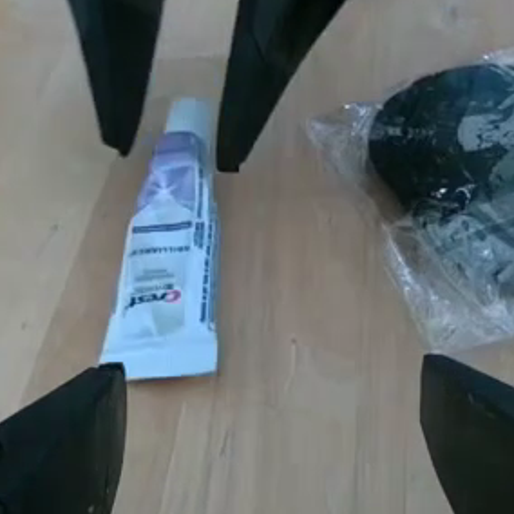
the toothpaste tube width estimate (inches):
1.1
